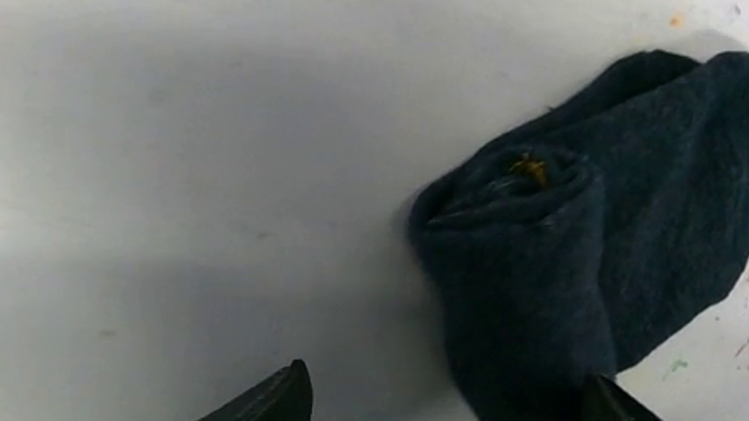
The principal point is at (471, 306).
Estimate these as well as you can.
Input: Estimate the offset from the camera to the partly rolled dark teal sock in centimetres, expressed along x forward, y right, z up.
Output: 17.5, 3.6, 1.4
